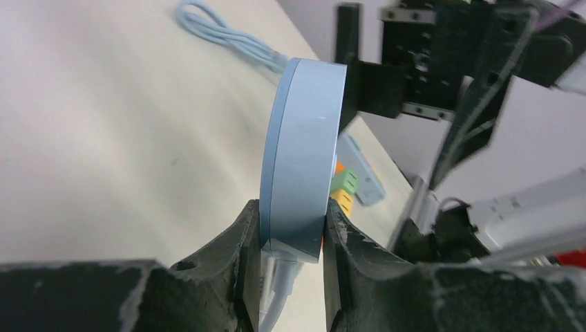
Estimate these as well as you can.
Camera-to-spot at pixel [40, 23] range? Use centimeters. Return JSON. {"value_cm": 31.4}
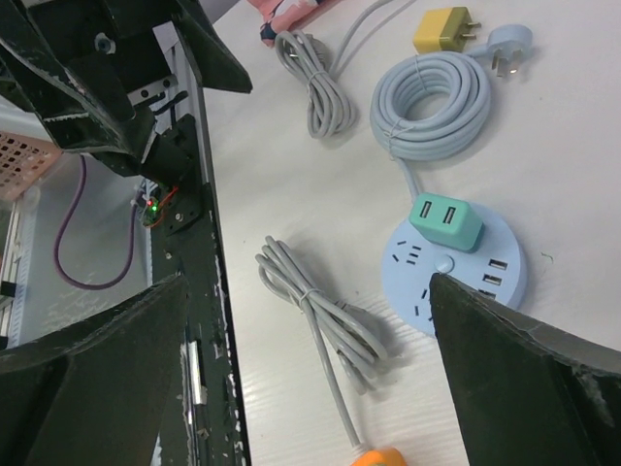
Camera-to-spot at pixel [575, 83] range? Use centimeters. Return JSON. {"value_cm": 34.1}
